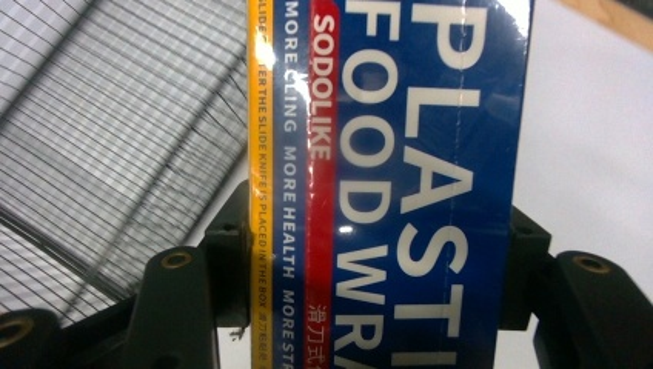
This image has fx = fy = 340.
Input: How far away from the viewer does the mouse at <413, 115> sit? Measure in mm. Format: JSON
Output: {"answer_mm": null}
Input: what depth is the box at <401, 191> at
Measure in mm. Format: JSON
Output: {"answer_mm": 58}
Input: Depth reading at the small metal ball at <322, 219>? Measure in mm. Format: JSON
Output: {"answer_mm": null}
